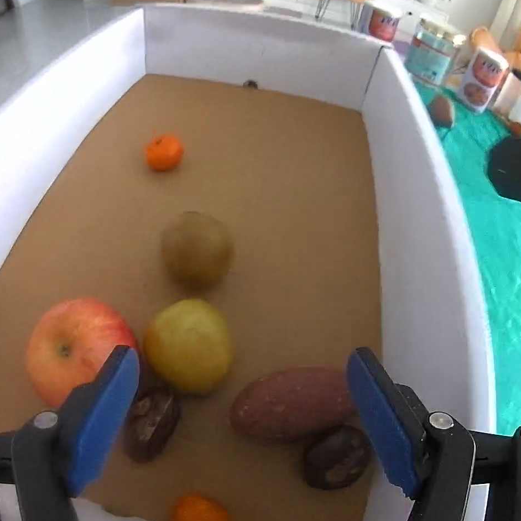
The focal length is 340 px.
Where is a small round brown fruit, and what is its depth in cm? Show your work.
Position in the image: (197, 243)
Opposite edges: (176, 280), (217, 219)
Apparent size = sqrt((217 - 176)^2 + (280 - 219)^2) = 73 px
True size: about 4.7 cm
Distance = focal length * true size / apparent size = 340 * 4.7 / 73 = 21.9 cm
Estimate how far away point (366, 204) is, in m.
0.28
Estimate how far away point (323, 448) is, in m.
0.15
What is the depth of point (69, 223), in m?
0.24
